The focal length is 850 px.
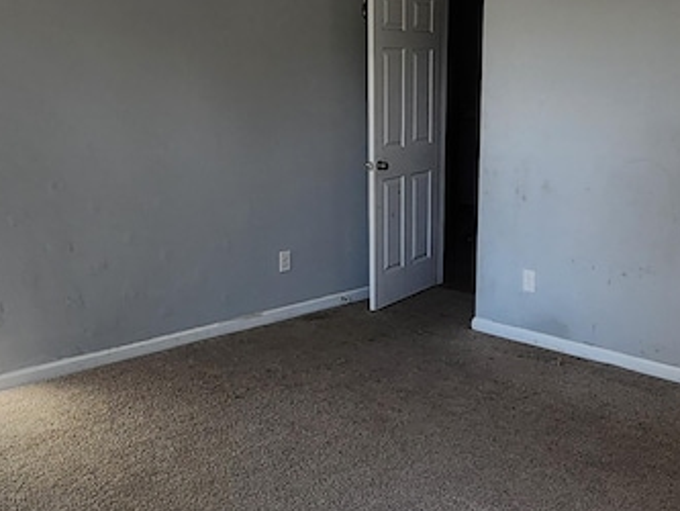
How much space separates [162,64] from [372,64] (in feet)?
3.69

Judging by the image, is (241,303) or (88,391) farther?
(241,303)

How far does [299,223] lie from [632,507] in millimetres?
2688

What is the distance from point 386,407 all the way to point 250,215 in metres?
1.54

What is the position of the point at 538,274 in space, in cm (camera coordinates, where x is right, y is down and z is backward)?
(102, 10, -431)

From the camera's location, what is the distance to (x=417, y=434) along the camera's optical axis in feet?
10.9

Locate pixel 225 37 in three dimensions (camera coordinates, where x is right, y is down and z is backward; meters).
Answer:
(-0.56, -1.08, -4.42)

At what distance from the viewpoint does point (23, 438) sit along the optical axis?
3.39 m

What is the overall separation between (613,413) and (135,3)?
282cm

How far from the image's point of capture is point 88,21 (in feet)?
13.0

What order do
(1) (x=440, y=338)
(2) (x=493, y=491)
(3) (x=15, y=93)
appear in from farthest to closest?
1. (1) (x=440, y=338)
2. (3) (x=15, y=93)
3. (2) (x=493, y=491)

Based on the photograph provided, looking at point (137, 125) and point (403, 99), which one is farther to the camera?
point (403, 99)

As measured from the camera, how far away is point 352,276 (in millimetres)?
5244

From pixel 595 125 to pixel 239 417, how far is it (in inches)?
82.3

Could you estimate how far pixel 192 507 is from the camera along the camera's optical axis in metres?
2.81

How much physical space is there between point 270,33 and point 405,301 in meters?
1.74

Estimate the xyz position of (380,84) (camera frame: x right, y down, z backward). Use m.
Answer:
(0.23, -0.93, -4.77)

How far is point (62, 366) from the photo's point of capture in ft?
13.4

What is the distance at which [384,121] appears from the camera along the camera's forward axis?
4864mm

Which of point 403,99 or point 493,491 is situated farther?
point 403,99

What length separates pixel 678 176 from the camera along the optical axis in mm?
3675

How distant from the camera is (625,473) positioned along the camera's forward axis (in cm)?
295

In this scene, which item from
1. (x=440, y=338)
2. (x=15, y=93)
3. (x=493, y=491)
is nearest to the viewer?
(x=493, y=491)
